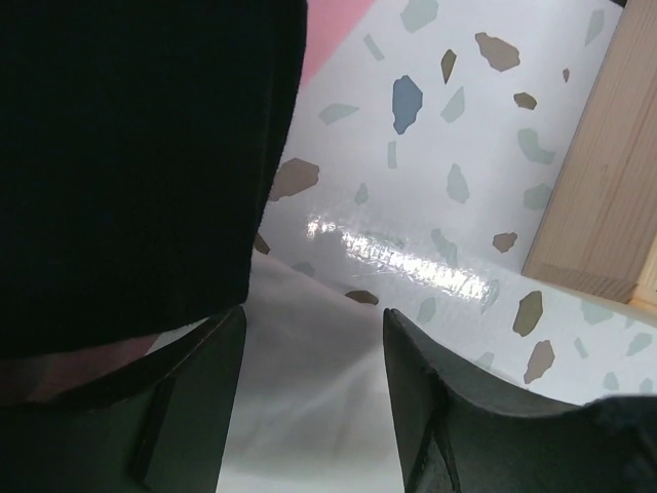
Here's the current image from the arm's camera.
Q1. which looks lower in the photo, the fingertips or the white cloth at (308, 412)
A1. the white cloth at (308, 412)

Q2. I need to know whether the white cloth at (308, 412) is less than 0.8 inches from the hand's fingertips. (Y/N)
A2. N

